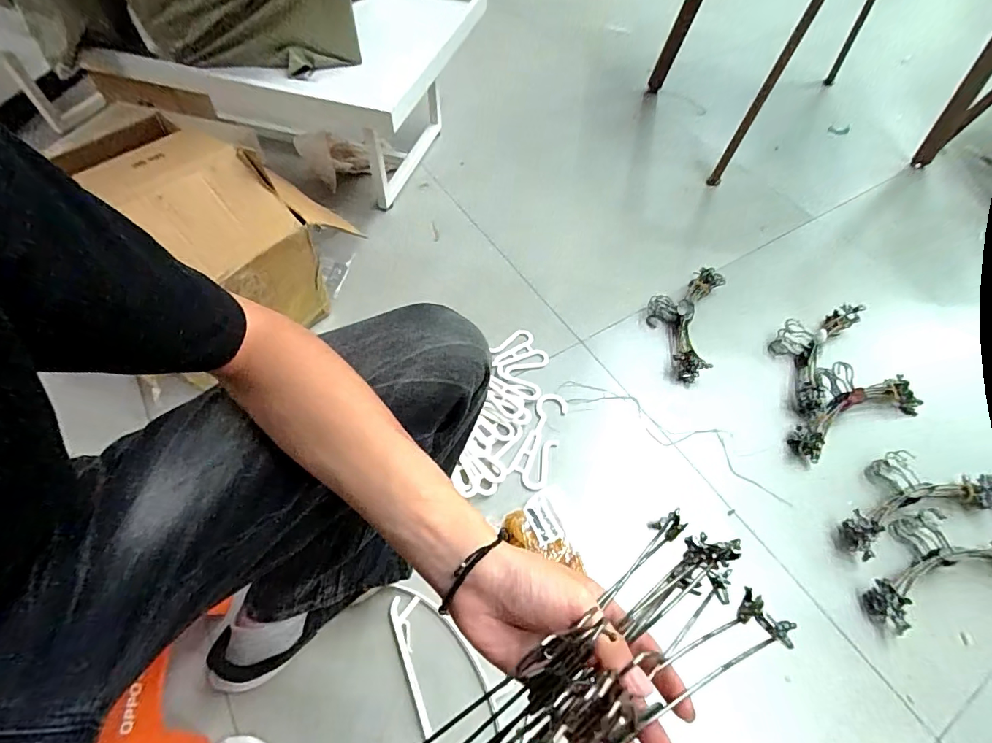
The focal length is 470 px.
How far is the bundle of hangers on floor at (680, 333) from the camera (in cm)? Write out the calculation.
Endpoints: (703, 267), (684, 384)
True span ~ 25.9 cm
Span in pixels = sqrt((703 - 684)**2 + (384 - 267)**2) = 119 px
Depth = focal length * true span / span in pixels = 470 * 25.9 / 119 = 102.3 cm
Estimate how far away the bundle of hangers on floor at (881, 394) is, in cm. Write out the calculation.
Endpoints: (787, 446), (910, 386)
True span ~ 26.4 cm
Span in pixels = sqrt((910 - 787)**2 + (446 - 386)**2) = 137 px
Depth = focal length * true span / span in pixels = 470 * 26.4 / 137 = 90.6 cm
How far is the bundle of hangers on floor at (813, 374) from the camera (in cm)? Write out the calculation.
Endpoints: (864, 306), (800, 418)
True span ~ 27.1 cm
Span in pixels = sqrt((864 - 800)**2 + (418 - 306)**2) = 129 px
Depth = focal length * true span / span in pixels = 470 * 27.1 / 129 = 98.7 cm
